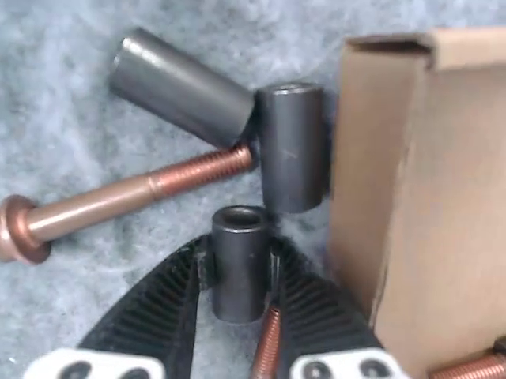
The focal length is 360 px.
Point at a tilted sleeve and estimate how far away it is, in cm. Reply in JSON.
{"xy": [180, 88], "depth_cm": 9.8}
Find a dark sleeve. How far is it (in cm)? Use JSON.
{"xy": [239, 238], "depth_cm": 10.5}
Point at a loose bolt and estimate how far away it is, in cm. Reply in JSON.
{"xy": [127, 198], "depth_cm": 11.2}
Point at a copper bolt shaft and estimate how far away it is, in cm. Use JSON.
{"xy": [268, 350], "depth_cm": 13.2}
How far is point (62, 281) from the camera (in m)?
0.12
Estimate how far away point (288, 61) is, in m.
0.11
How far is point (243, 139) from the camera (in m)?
0.12
